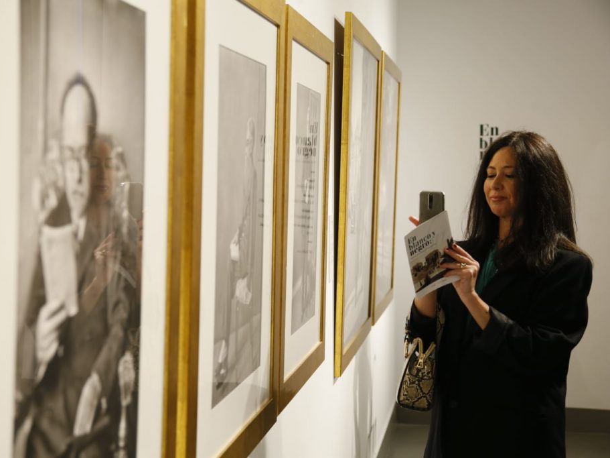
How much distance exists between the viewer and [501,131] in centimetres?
607

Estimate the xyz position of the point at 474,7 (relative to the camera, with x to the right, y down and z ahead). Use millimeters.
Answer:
(1398, -1829, 6044)

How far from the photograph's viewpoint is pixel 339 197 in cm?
291

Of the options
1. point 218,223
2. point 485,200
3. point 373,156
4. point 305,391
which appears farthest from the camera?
point 373,156

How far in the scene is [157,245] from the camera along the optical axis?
1.19m

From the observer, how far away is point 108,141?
3.26 feet

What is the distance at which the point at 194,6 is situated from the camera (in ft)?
4.20

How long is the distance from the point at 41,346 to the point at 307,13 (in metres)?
1.73

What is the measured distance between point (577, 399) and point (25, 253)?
5995 mm

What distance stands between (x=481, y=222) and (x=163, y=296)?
6.88 feet

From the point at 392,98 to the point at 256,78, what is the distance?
3160 mm

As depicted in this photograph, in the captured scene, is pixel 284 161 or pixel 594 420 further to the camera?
pixel 594 420

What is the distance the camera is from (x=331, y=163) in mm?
2893

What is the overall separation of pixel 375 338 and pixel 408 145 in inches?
79.9

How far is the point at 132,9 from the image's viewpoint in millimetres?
1048

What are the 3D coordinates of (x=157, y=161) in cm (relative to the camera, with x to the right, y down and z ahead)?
(-24, -11, 118)

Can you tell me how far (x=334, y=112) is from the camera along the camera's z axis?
2.90 metres

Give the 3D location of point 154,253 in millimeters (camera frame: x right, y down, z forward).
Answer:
(-243, 40, 1176)

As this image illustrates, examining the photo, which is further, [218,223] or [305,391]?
[305,391]

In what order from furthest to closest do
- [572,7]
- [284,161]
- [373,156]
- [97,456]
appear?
[572,7], [373,156], [284,161], [97,456]

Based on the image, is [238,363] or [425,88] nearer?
[238,363]

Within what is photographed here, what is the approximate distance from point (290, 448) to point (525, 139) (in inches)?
59.5

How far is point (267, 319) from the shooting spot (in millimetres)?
1890
